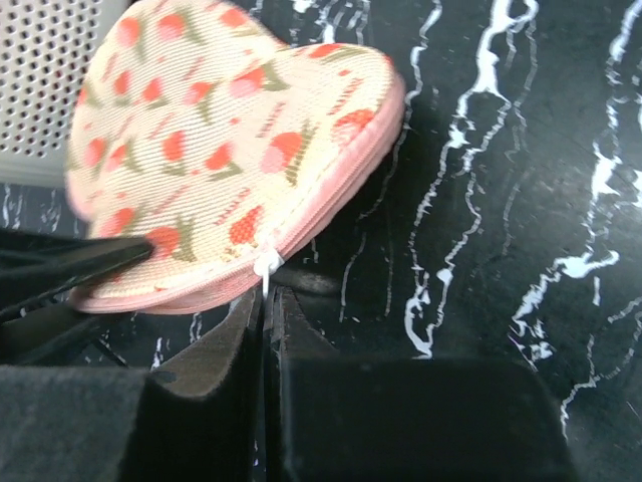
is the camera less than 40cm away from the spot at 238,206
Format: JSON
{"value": true}
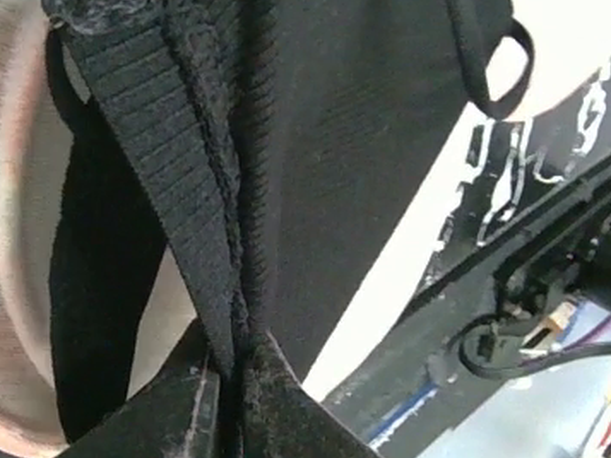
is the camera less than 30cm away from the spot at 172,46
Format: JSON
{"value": true}
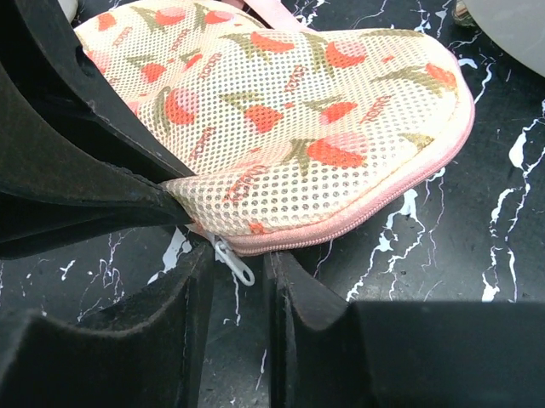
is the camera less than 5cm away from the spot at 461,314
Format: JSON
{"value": true}
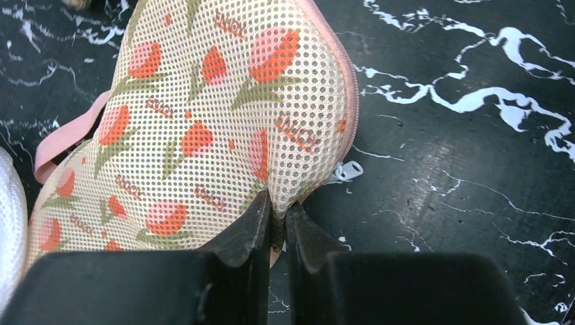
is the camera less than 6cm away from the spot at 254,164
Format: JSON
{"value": false}
